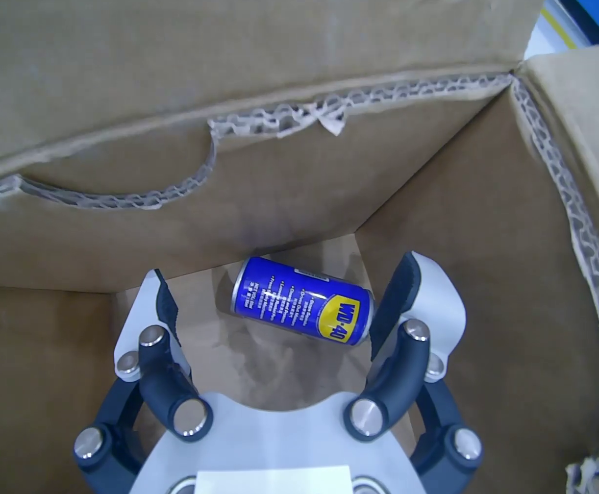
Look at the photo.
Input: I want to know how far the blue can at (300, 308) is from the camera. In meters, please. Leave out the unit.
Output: 0.157
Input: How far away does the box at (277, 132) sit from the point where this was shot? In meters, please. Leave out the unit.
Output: 0.069
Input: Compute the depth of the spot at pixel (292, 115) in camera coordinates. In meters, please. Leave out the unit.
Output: 0.065
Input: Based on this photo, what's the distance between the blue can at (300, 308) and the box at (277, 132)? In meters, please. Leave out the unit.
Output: 0.116
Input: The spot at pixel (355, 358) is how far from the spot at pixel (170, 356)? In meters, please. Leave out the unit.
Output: 0.157
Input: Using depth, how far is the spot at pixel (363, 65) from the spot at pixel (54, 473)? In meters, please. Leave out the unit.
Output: 0.229
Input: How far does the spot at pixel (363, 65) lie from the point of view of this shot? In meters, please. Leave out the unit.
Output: 0.061
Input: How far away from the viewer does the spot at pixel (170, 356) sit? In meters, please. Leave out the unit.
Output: 0.075
